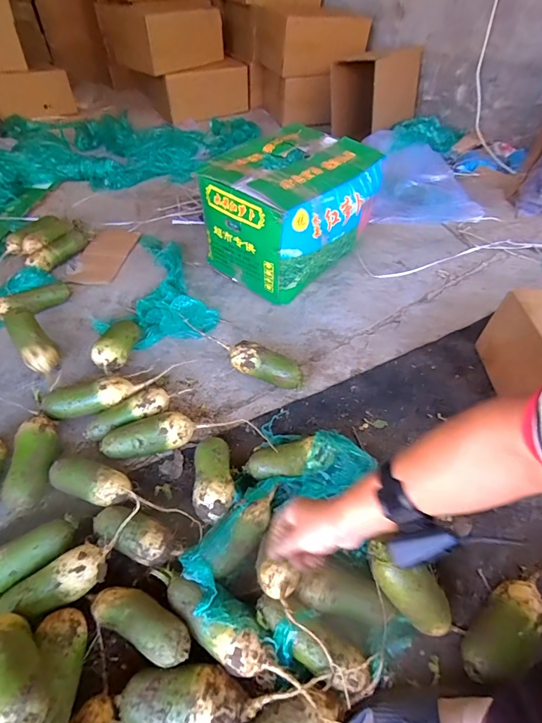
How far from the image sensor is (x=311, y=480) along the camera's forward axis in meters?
0.683

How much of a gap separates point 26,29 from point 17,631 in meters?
2.251

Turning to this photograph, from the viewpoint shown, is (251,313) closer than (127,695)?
No

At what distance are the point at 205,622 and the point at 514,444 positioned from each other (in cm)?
44.9

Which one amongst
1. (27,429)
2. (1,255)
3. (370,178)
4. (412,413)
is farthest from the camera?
(1,255)

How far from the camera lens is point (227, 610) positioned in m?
0.515

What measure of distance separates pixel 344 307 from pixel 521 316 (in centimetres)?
40.7

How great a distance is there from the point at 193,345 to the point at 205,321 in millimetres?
81

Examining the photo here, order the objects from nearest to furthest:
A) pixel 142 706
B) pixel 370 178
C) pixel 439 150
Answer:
pixel 142 706, pixel 370 178, pixel 439 150

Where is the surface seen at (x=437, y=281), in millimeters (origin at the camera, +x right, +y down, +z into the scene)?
(474, -228, 1063)

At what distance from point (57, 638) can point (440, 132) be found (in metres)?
1.702

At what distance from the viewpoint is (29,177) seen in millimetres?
1298

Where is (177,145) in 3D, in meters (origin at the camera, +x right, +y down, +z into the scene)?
(-0.373, -0.860, 1.486)

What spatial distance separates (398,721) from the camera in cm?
46.8

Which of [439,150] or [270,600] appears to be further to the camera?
[439,150]

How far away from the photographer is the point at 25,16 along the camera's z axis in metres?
1.617

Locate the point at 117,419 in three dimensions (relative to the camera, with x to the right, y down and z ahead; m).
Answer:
(-0.299, 0.113, 0.726)

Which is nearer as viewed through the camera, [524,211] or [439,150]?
[524,211]

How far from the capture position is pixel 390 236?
1206 mm

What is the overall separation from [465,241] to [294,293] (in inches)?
23.25

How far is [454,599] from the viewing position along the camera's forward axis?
1.931 ft

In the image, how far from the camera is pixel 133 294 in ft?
3.371

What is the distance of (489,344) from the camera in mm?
815
